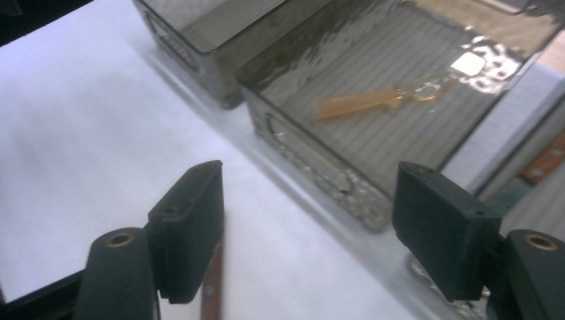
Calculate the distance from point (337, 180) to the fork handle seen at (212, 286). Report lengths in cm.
12 centimetres.
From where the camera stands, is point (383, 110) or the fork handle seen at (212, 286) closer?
The fork handle seen at (212, 286).
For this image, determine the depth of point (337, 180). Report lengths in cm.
21 centimetres.
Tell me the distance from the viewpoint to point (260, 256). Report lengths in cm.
23 centimetres.
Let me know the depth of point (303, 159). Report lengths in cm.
23 centimetres.
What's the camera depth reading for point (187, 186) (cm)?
8 centimetres.
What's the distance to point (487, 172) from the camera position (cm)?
24 centimetres.
